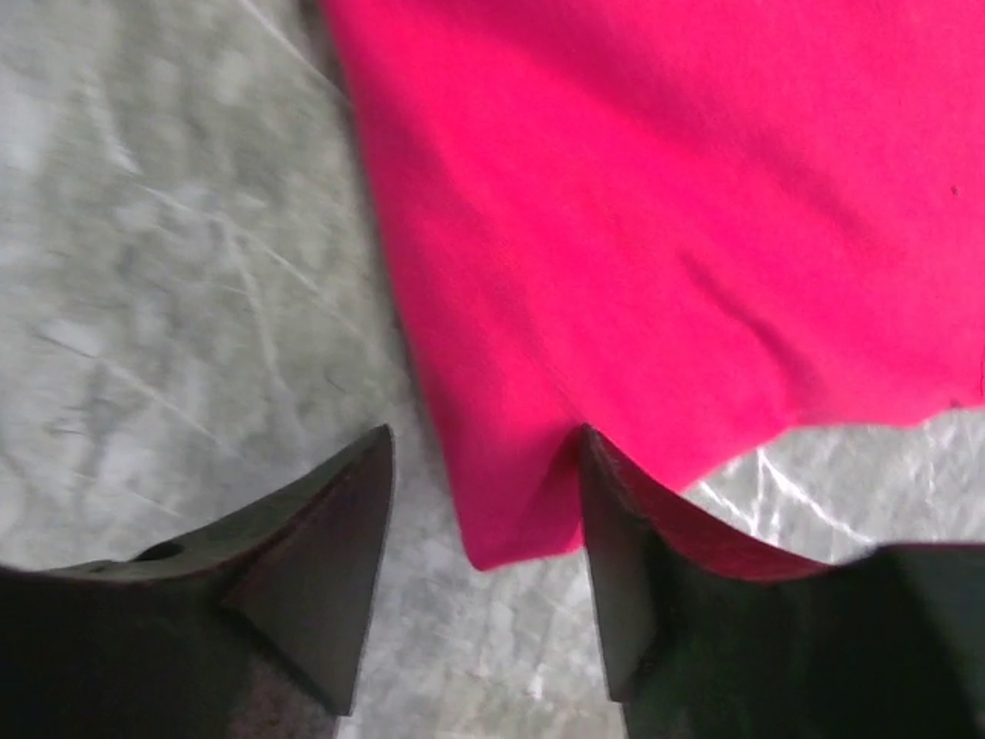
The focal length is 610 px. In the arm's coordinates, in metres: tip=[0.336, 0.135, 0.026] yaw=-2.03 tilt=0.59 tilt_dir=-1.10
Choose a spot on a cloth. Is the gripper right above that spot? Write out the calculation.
Cloth: pixel (682, 227)
Where the gripper would land: (483, 441)
Gap right in the image: about 0.053 m
Gap up in the image: about 0.049 m
Image right, in the arm's axes = (cos(yaw), sin(yaw)) = (cos(-2.03), sin(-2.03)) = (-0.443, -0.896)
Image up, in the arm's axes = (-sin(yaw), cos(yaw)) = (0.896, -0.443)
Move = gap right * image right + gap up * image up = 0.053 * (-0.443, -0.896) + 0.049 * (0.896, -0.443) = (0.020, -0.069) m
Target = tip + move = (0.336, 0.135) + (0.020, -0.069) = (0.356, 0.066) m
Distance to move = sqrt(0.020^2 + (-0.069)^2) = 0.072 m
Lined up (within 0.02 m)? 0.072 >= 0.02, so no
